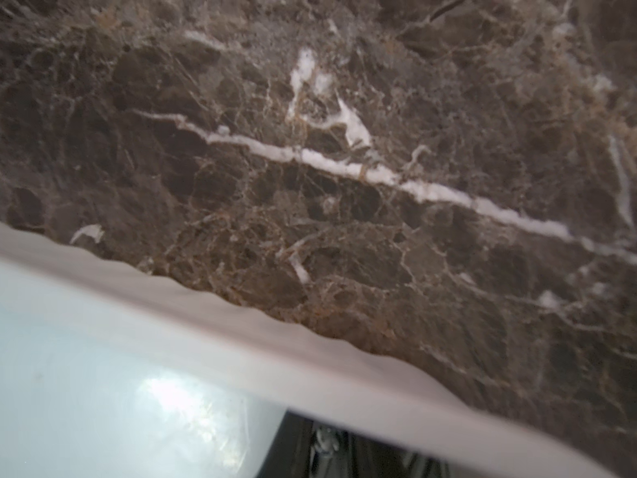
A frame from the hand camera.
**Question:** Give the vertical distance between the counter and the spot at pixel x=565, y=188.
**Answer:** 0.0 inches

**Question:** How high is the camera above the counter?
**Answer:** 4.1 inches

